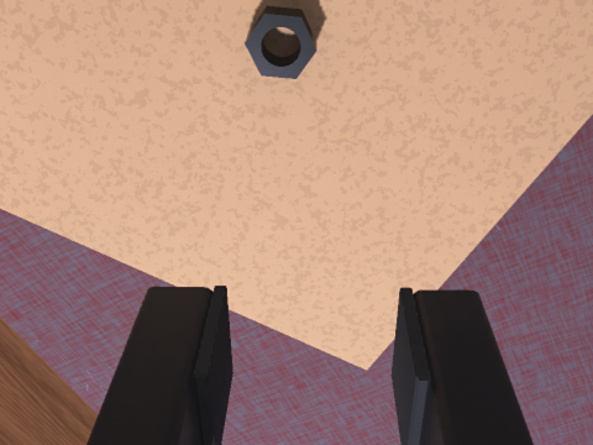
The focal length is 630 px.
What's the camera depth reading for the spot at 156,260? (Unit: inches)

9.8

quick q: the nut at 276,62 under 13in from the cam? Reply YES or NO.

YES

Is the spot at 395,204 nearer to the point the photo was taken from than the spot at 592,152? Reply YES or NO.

YES

